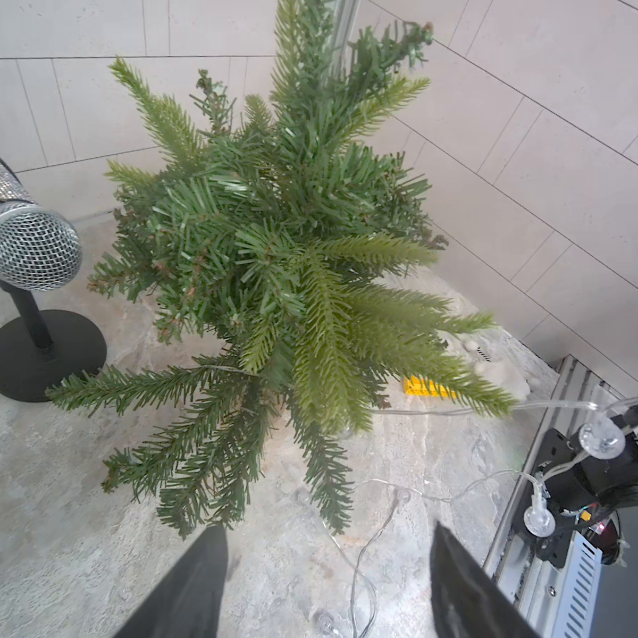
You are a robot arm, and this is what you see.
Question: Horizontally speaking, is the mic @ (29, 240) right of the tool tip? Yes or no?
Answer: no

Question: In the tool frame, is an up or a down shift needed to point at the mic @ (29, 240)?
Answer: up

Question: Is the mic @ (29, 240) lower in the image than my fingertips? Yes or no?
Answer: no

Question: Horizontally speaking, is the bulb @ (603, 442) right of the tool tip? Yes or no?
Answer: yes

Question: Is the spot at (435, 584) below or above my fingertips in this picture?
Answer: below

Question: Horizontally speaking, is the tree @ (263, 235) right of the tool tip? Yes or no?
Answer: no

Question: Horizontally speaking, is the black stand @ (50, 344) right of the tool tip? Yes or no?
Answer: no

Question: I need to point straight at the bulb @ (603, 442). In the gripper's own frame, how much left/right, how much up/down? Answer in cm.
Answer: 30.9 centimetres to the right, 19.6 centimetres down

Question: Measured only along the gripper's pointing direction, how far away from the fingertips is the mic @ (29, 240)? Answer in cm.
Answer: ~15.1 centimetres

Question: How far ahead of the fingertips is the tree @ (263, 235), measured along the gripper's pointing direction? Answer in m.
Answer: ~0.142 metres

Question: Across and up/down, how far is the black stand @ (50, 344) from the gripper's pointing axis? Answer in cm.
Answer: 31.5 centimetres to the left, 10.4 centimetres down

